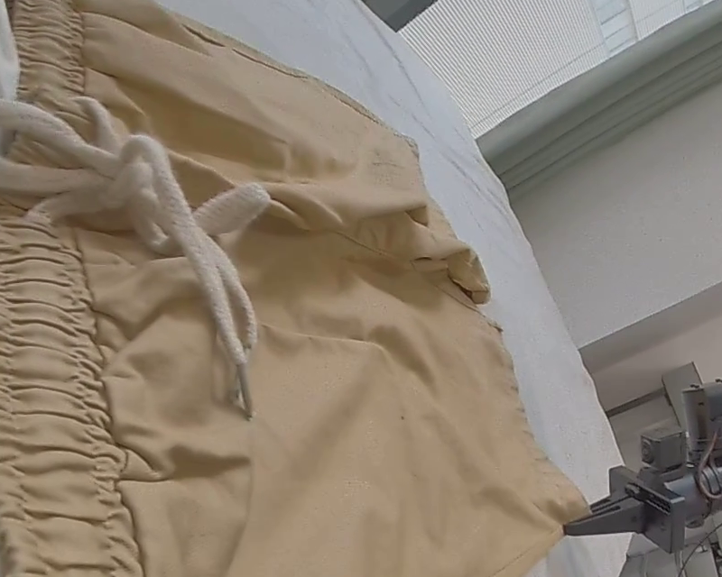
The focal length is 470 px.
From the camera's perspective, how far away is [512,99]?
70.29 inches

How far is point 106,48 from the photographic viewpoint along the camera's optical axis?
167 mm

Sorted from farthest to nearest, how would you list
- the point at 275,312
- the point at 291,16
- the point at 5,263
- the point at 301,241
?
the point at 291,16, the point at 301,241, the point at 275,312, the point at 5,263

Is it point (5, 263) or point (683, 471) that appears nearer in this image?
point (5, 263)

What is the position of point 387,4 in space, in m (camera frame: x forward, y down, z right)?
(1.349, -0.863, 0.090)

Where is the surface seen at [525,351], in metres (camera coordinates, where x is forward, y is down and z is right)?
(0.592, 0.076, 0.215)

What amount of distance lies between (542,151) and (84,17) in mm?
2036

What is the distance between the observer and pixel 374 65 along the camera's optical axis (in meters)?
0.759

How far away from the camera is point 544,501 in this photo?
376 millimetres

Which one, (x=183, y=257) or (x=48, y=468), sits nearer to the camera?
(x=48, y=468)

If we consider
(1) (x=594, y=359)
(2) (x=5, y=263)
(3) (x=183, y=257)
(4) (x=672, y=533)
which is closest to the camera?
(2) (x=5, y=263)

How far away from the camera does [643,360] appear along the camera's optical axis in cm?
228.4

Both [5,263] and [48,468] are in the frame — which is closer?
[48,468]

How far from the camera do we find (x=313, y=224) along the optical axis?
23.4cm

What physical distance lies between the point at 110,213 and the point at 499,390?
1.269 feet

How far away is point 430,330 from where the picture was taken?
1.180 ft

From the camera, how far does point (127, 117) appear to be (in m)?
0.172

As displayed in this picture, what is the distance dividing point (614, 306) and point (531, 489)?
177.4 centimetres

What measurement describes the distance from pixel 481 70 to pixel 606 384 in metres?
1.717

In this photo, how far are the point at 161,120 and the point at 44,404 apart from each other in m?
0.133

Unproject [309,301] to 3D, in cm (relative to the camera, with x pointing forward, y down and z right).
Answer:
(25.1, 0.7, -2.8)

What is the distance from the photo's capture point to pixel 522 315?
69.0cm

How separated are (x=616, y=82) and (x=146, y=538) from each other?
2.106 metres
